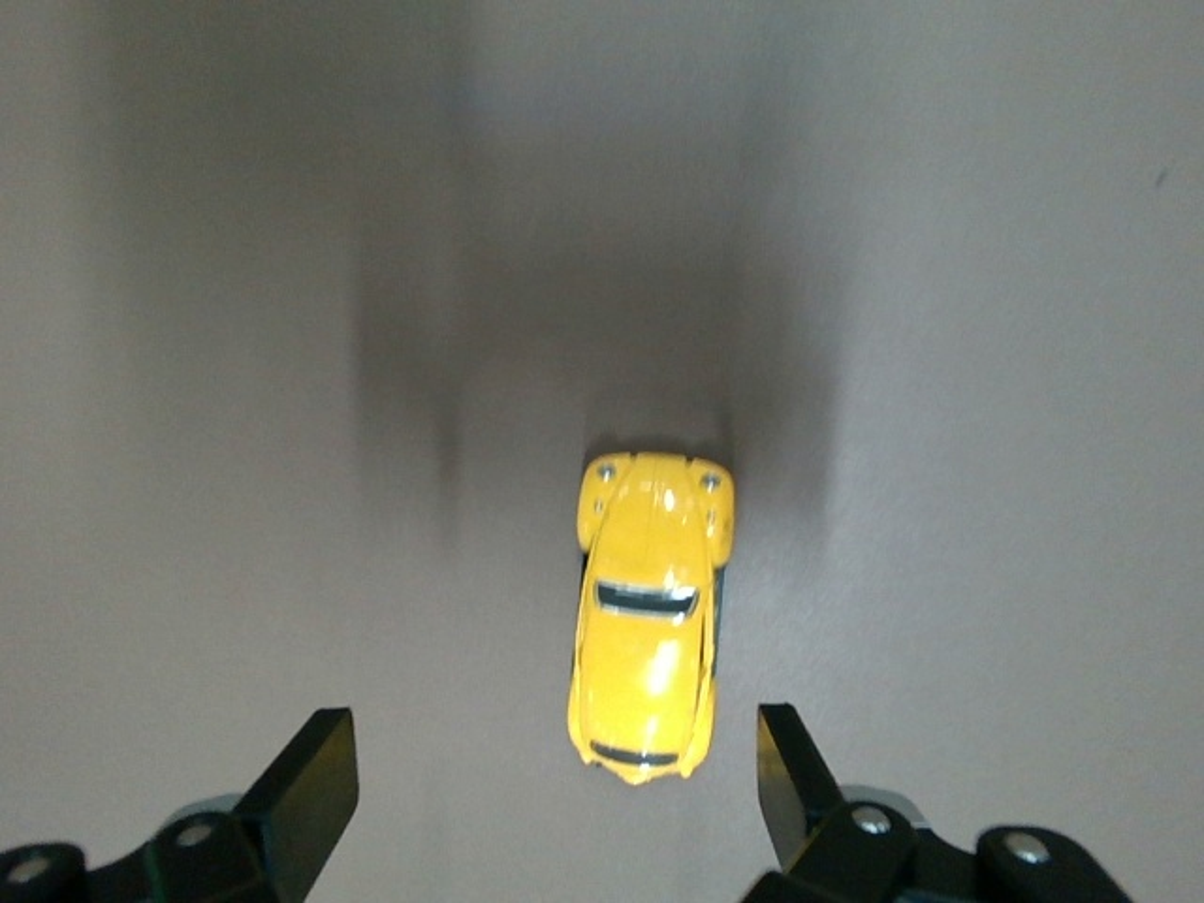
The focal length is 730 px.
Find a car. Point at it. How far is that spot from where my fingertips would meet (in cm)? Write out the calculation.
Where the fingertips would meet: at (558, 719), depth ~ 16.4 cm
Car: at (653, 508), depth ~ 19.6 cm
Ahead = object depth - fingertip depth = 19.6 - 16.4 = 3.2 cm
Right of the fingertips ~ 2.3 cm
Down from the fingertips ~ -4.5 cm
Distance = sqrt(ahead**2 + right**2 + down**2) = sqrt(3.2**2 + 2.3**2 + (-4.5)**2) = 6.0 cm
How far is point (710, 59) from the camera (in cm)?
21.0
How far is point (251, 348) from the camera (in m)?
0.241
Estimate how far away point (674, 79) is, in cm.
21.2
